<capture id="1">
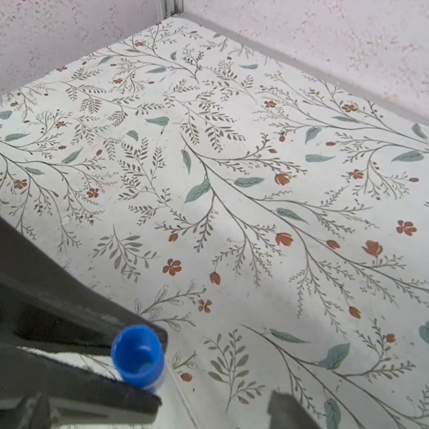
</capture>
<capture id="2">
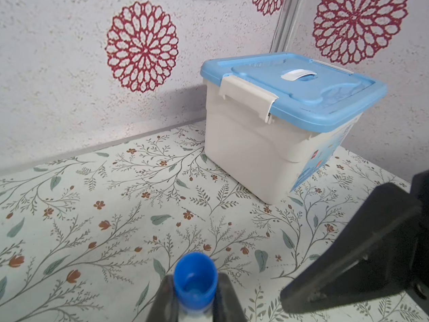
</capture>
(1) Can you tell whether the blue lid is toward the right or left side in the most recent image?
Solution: right
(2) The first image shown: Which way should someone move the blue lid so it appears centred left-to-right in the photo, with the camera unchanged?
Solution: right
